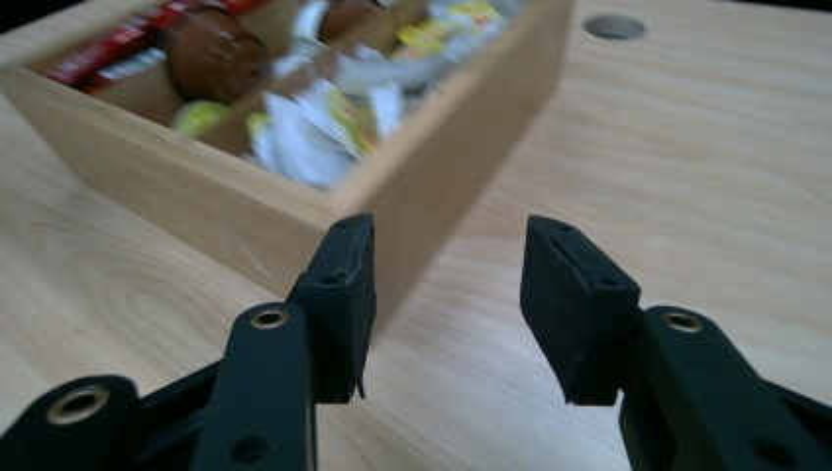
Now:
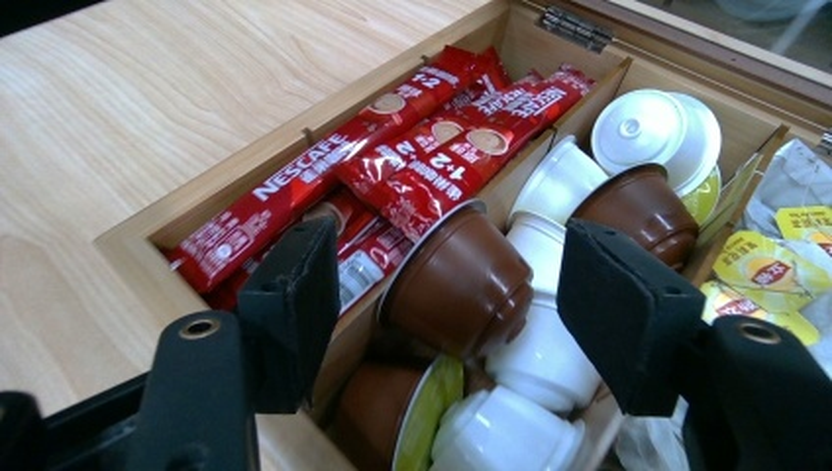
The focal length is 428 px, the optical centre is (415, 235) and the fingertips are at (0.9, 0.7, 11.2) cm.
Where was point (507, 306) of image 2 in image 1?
[234, 48]
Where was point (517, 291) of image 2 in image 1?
[241, 37]
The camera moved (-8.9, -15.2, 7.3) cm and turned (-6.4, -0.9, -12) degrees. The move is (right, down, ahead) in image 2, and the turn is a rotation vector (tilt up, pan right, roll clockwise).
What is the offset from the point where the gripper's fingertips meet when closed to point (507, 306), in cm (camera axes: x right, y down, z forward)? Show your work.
Match in image 1: (234, 48)
Lens distortion: small
Without the rotation = (234, 48) rotated by (6.4, 0.9, 12) degrees = (281, -46)
Parallax in y = -46 - 306 = -352 px
Pixels from centre = -46 - 235 = -281 px
Depth = (focal length · move down - pixels from centre · move ahead) / parallax = (428 · (-15.2) - (-281) · 7.3) / (-352) = (-6505.6 - (-2051.3)) / (-352) = -4454.3 / (-352) = 12.7 cm
Right of the camera = (x - centre x) · depth / focal length = (507 - 415) · 12.7 / 428 = 2.7 cm
Down from the camera = (y - centre y) · depth / focal length = (306 - 235) · 12.7 / 428 = 2.1 cm
From the fingertips = (right, down, depth) - fingertips = (2.7, 2.1, 12.7) - (0.9, 0.7, 11.2) = (1.8, 1.4, 1.5) cm
Between the fingers? no
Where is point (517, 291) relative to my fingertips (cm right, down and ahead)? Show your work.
Match in image 1: (241, 37)
Lens distortion: small
Without the rotation = (241, 37) rotated by (6.4, 0.9, 12) degrees = (290, -57)
Parallax in y = -57 - 291 = -348 px
Pixels from centre = -57 - 235 = -292 px
Depth = (focal length · move down - pixels from centre · move ahead) / parallax = (428 · (-15.2) - (-292) · 7.3) / (-348) = (-6505.6 - (-2131.6)) / (-348) = -4374 / (-348) = 12.6 cm
Right of the camera = (x - centre x) · depth / focal length = (517 - 415) · 12.6 / 428 = 3.0 cm
Down from the camera = (y - centre y) · depth / focal length = (291 - 235) · 12.6 / 428 = 1.6 cm
From the fingertips = (right, down, depth) - fingertips = (3.0, 1.6, 12.6) - (0.9, 0.7, 11.2) = (2.1, 0.9, 1.4) cm
Between the fingers? maybe
